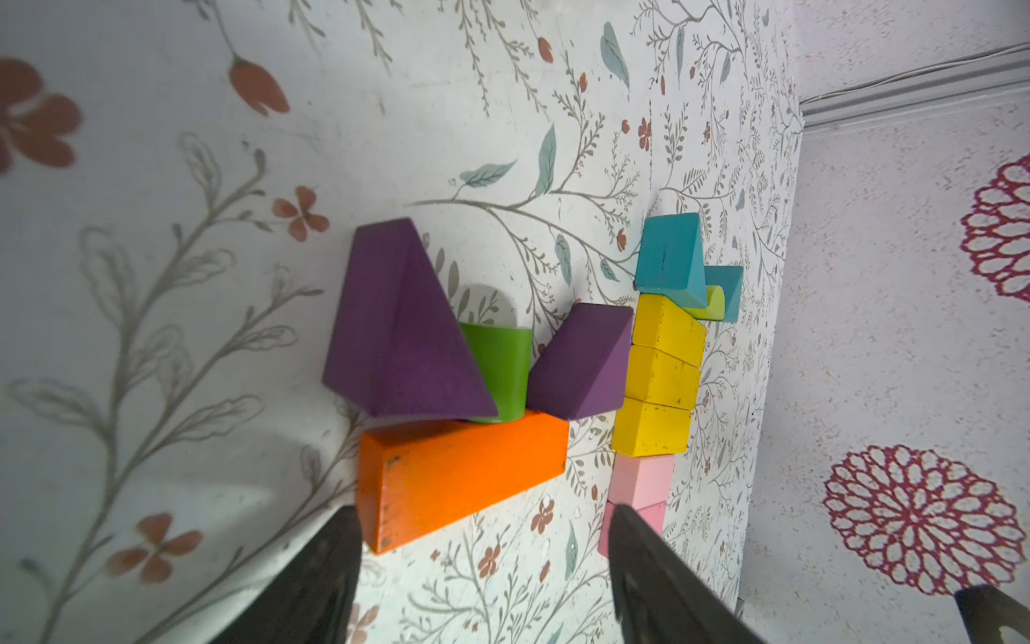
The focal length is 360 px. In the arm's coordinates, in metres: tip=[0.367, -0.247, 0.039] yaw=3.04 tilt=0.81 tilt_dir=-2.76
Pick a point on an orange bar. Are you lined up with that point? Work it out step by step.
Orange bar: pixel (463, 474)
Where the gripper would land, going straight down: (463, 502)
Offset right in the image ≈ 0.000 m
Offset up in the image ≈ 0.008 m
Image right, in the arm's axes = (cos(yaw), sin(yaw)) = (cos(3.04), sin(3.04)) = (-0.995, 0.101)
Image up, in the arm's axes = (-sin(yaw), cos(yaw)) = (-0.101, -0.995)
Move = offset right × image right + offset up × image up = 0.000 × (-0.995, 0.101) + 0.008 × (-0.101, -0.995) = (-0.001, -0.008) m
New position = tip + move = (0.367, -0.247) + (-0.001, -0.008) = (0.366, -0.255) m
Distance to move = √((-0.001)² + (-0.008)²) = 0.008 m
Lined up (within 0.02 m)? 0.008 < 0.02, so yes
